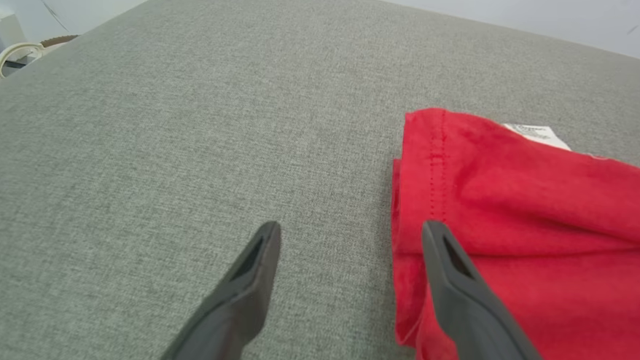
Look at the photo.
Tell me whether point (499, 76) is closer to the camera than point (493, 126).
[a] No
[b] Yes
=> [a] No
whether point (7, 111) is farther from the viewer than the garment at (595, 266)
[a] Yes
[b] No
=> [a] Yes
How far away from the viewer does point (313, 11) sit?
[a] 67.4 centimetres
[b] 33.6 centimetres
=> [b] 33.6 centimetres
